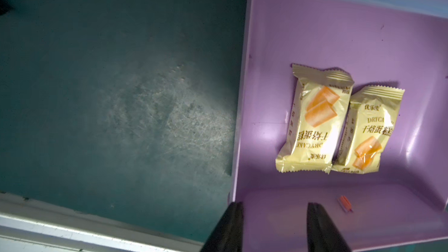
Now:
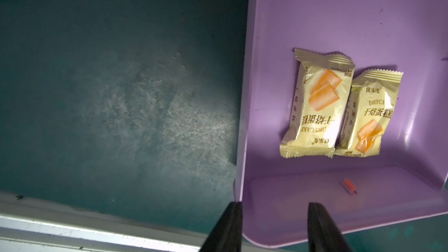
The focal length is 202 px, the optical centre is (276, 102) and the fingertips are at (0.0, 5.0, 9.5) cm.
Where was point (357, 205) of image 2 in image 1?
[352, 224]
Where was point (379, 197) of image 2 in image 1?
[374, 216]
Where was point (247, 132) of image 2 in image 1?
[242, 144]
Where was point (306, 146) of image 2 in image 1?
[302, 161]
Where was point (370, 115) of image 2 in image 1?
[369, 132]
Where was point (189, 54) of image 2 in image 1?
[189, 67]
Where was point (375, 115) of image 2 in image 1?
[374, 132]
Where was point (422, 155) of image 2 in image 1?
[424, 173]
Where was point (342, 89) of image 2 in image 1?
[339, 106]
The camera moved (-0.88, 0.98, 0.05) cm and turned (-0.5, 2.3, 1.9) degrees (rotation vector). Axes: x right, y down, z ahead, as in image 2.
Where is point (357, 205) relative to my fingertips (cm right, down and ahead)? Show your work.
In image 1: (352, 224)
Lens distortion: small
Without the rotation = (352, 224) rotated by (0.5, -2.3, -1.9) degrees = (346, 217)
Shift in y = 217 − 205 = 12 px
Pixels from centre = 217 − 102 = 115 px
Depth = (focal length × move down − pixels from centre × move ahead) ÷ shift = (202 × 0.98 − 115 × 0.05) ÷ 12 = (197.96 − 5.75) ÷ 12 = 192.21 ÷ 12 = 16.0 cm
Right of the camera ≈ 6.4 cm
Down from the camera ≈ 7.6 cm
From the fingertips = (right, down, depth) − fingertips = (6.4, 7.6, 16.0) − (0.0, 5.0, 9.5) = (6.4, 2.6, 6.5) cm
If I closed now, would that point be between the fingertips? no
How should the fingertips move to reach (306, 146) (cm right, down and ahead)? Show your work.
In image 1: (302, 161)
Lens distortion: small, but non-square pixels can throw off triangulation
Estimated depth ≈ 17.7 cm
Right of the camera ≈ 2.6 cm
Down from the camera ≈ 3.6 cm
From the fingertips = (right, down, depth) − fingertips = (2.6, 3.6, 17.7) − (0.0, 5.0, 9.5) = (2.6, -1.4, 8.2) cm
If I closed now, would that point be between the fingertips? no
